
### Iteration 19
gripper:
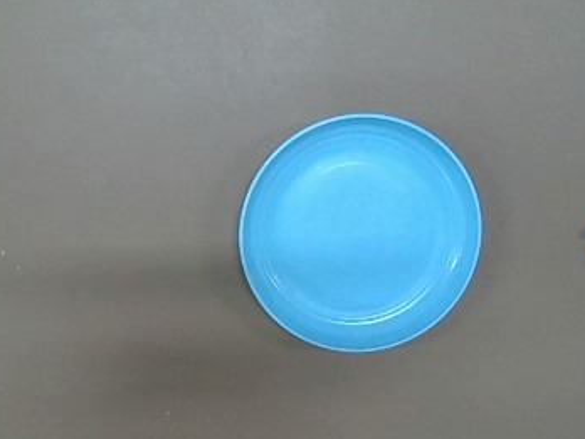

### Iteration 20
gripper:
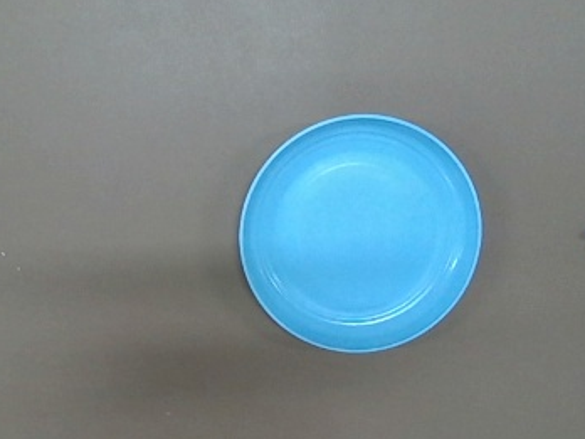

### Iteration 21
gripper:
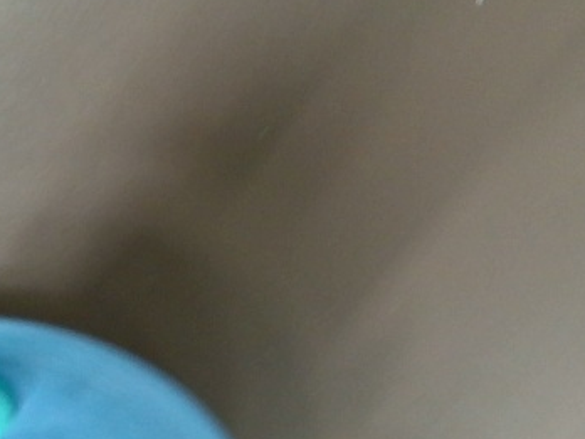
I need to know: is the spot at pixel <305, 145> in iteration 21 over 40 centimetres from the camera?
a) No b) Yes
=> a)
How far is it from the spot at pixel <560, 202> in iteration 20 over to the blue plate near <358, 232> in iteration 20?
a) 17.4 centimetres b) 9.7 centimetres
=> a)
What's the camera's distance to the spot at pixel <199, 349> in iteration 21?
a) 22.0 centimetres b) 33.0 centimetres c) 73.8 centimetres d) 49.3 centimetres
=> a)
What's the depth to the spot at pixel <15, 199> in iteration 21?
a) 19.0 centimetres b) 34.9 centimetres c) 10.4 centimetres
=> a)
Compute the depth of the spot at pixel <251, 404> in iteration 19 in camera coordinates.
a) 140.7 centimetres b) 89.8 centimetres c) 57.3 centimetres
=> c)
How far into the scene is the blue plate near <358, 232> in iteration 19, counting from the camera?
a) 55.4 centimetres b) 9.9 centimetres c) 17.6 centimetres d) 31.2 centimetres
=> a)
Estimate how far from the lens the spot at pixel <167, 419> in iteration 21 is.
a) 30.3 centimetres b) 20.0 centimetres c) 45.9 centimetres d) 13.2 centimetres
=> b)
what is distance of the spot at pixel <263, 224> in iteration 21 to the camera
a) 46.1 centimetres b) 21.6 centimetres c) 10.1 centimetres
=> b)
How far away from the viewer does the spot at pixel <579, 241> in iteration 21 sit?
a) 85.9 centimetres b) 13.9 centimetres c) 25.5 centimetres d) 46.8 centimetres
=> c)
